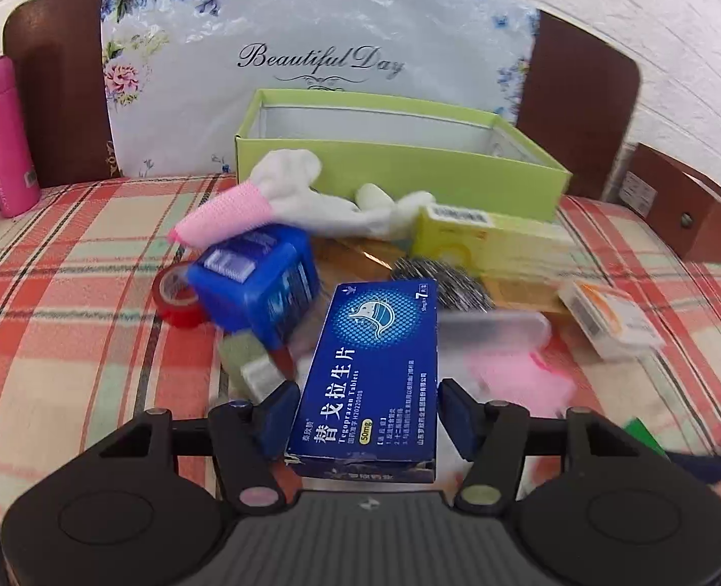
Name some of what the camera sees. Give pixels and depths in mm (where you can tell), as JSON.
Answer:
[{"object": "flat dark blue tablet carton", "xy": [374, 373], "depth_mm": 133}, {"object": "shiny steel wool scourer", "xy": [440, 282]}, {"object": "smooth pink cylindrical flask", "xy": [2, 135]}, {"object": "blue plastic box", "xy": [258, 282], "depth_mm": 183}, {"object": "red tape roll", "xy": [177, 295], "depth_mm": 221}, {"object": "open lime-green cardboard box", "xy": [399, 161], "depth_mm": 257}]

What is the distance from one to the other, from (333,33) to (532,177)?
0.786 ft

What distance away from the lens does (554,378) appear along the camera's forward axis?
0.223 metres

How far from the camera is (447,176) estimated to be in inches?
10.61

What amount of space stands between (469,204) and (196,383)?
239 mm

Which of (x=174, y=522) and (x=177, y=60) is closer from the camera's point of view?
(x=174, y=522)

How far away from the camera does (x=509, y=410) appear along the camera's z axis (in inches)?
3.68

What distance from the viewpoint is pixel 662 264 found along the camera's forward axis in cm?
37.6

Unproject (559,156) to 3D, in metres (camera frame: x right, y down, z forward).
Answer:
(0.273, -0.189, 0.441)

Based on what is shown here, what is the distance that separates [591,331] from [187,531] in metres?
0.258

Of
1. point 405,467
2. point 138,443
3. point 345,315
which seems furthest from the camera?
point 345,315

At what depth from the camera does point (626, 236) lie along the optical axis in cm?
40.3

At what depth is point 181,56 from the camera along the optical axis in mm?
295

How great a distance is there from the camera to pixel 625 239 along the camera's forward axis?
0.398m

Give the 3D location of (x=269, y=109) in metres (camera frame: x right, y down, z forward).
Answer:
(-0.097, -0.193, 0.354)

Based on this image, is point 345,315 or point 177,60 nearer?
point 345,315

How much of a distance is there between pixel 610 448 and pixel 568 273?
0.973 feet

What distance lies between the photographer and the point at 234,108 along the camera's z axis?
35.0cm
